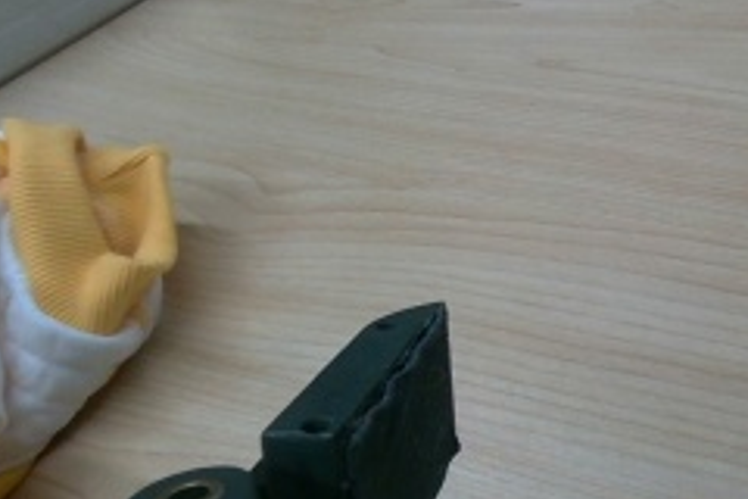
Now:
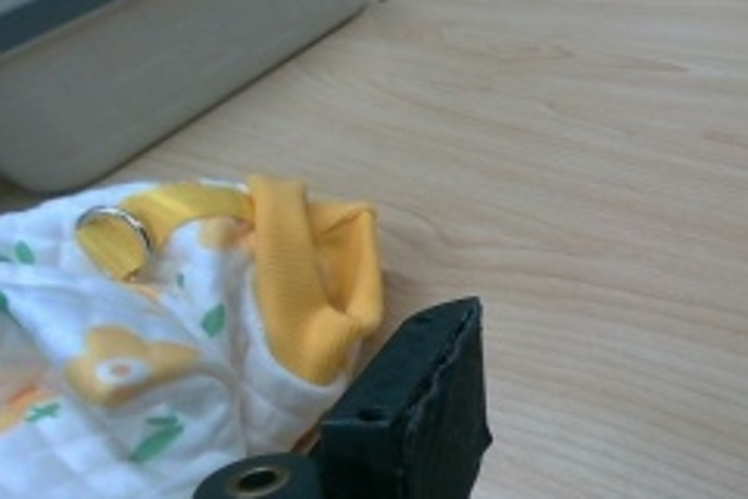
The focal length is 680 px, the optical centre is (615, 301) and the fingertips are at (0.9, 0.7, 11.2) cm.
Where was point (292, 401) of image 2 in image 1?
[67, 354]
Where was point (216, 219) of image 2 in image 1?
out of view
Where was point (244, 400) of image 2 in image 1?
[8, 359]
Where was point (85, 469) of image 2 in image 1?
out of view
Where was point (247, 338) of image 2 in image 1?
[7, 291]
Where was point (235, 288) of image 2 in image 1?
out of view
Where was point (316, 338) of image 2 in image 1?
[94, 286]
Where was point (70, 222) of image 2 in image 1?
out of view
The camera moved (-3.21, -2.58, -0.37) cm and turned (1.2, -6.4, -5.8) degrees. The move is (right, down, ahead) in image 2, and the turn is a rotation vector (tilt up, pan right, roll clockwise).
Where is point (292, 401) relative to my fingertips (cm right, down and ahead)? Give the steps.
In image 1: (67, 354)
Lens distortion: small
With the camera's turn undone = (67, 354) rotated by (-1.2, 6.4, 5.8) degrees = (179, 316)
Disparity in x = 179 - 292 = -113 px
Pixels from centre = 179 - 615 = -436 px
Depth = (focal length · move right - pixels from centre · move ahead) / disparity = (680 · (-3.21) - (-436) · (-0.37)) / (-113) = (-2182.8 - 161.32) / (-113) = -2344.12 / (-113) = 20.7 cm
Right of the camera = (x - centre x) · depth / focal length = (292 - 615) · 20.7 / 680 = -9.8 cm
Down from the camera = (y - centre y) · depth / focal length = (401 - 301) · 20.7 / 680 = 3.0 cm
From the fingertips = (right, down, depth) - fingertips = (-9.8, 3.0, 20.7) - (0.9, 0.7, 11.2) = (-10.7, 2.3, 9.5) cm
Would the fingertips close on that exact spot? no
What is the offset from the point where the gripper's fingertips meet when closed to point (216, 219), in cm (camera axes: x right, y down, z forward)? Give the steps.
In image 1: out of view, so can't triangulate
Depth ≈ 21.3 cm
Right of the camera = (x - centre x) · depth / focal length = (216 - 615) · 21.3 / 680 = -12.5 cm
Down from the camera = (y - centre y) · depth / focal length = (219 - 301) · 21.3 / 680 = -2.6 cm
From the fingertips = (right, down, depth) - fingertips = (-12.5, -2.6, 21.3) - (0.9, 0.7, 11.2) = (-13.4, -3.3, 10.1) cm
Would the fingertips close on that exact spot? no
